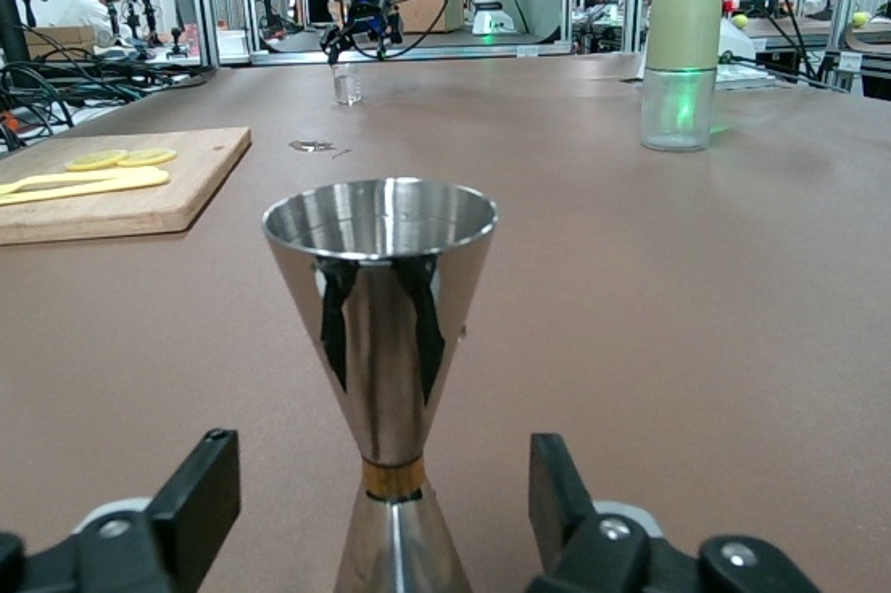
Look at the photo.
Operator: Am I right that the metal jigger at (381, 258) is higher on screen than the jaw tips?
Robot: yes
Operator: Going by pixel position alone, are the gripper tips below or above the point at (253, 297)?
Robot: below
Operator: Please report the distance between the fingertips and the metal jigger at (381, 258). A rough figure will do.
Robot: ~3 inches
